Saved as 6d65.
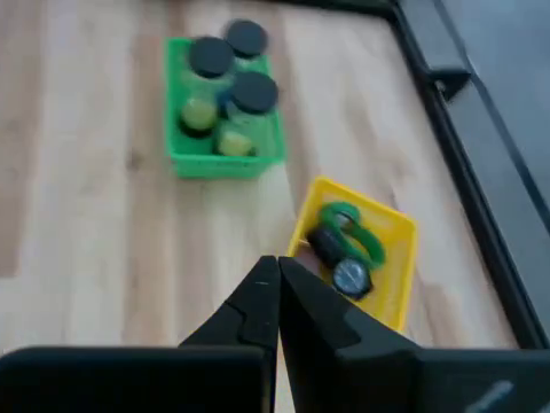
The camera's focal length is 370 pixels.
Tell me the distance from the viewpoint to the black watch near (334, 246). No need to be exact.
364 mm from the camera.
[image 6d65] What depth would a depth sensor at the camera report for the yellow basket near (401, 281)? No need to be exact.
364 mm or so.
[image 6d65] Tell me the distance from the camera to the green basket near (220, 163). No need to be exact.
I'd estimate 360 mm.
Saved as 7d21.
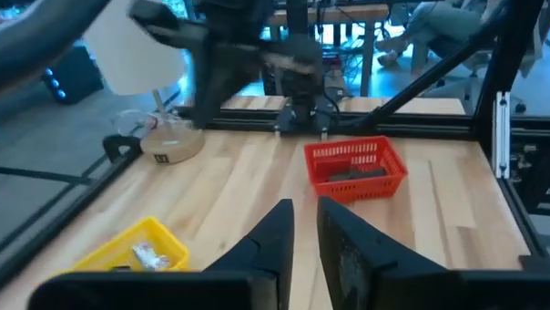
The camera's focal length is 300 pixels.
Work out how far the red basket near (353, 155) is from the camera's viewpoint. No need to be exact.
The depth is 550 mm.
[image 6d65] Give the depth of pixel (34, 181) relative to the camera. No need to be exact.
329 mm.
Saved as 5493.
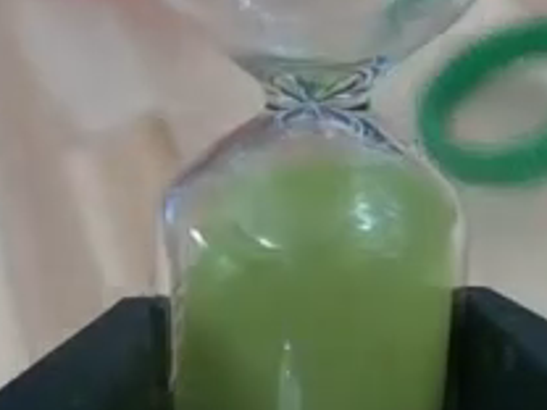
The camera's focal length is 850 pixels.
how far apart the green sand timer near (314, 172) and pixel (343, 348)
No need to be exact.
Roughly 19 mm in a straight line.
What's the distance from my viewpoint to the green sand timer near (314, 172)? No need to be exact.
94 mm.
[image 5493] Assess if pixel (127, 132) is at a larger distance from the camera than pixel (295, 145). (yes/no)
yes
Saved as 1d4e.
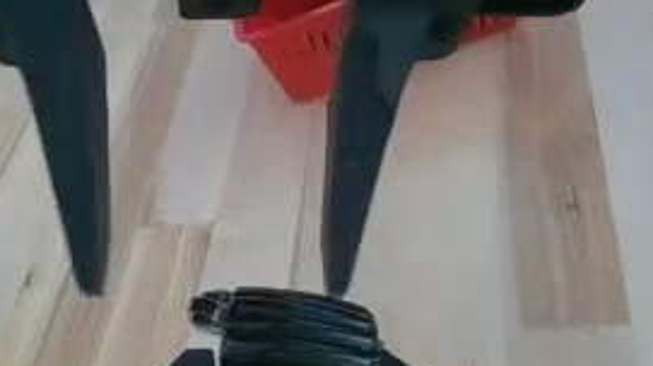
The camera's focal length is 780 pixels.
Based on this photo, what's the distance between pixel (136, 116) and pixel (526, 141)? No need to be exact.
Best guess: 228 mm.
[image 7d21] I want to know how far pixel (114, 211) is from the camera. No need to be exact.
I'd estimate 547 mm.
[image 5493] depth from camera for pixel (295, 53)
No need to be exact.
93 mm or so.
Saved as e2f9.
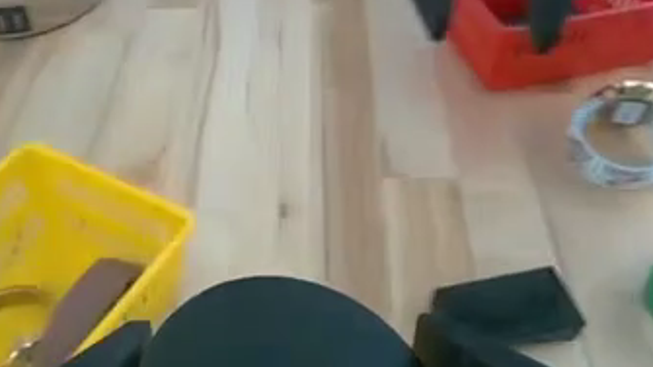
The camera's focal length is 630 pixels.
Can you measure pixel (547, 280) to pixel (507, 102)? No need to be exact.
Roughly 155 mm.
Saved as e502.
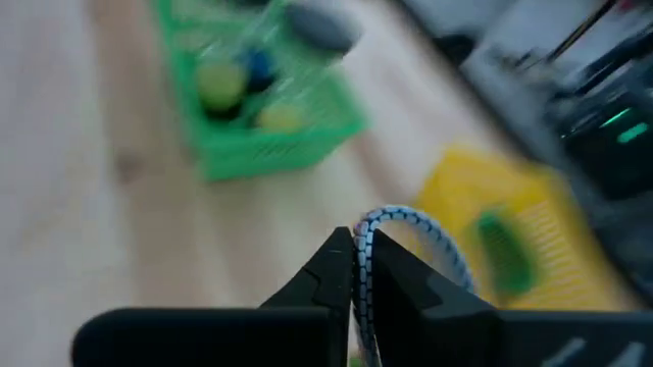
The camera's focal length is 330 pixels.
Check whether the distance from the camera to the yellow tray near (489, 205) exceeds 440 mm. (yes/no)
no
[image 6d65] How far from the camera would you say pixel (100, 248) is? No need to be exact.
It's 323 mm away.
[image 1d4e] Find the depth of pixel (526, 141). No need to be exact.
Looks like 372 mm.
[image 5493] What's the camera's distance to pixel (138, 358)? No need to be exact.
That's 88 mm.
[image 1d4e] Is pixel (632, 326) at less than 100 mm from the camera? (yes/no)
no
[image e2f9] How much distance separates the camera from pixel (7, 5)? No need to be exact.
The camera is 460 mm from pixel (7, 5).
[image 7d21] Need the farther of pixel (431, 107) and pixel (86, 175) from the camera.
That's pixel (86, 175).
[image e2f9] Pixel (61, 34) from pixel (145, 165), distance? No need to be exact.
Close to 172 mm.
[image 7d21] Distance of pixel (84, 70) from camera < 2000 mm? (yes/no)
no
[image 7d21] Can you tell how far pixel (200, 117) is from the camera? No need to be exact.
Its depth is about 262 mm.
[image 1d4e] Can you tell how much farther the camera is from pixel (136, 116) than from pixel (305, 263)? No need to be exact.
Roughly 115 mm farther from the camera.
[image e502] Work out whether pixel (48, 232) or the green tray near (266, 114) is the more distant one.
The green tray near (266, 114) is farther.
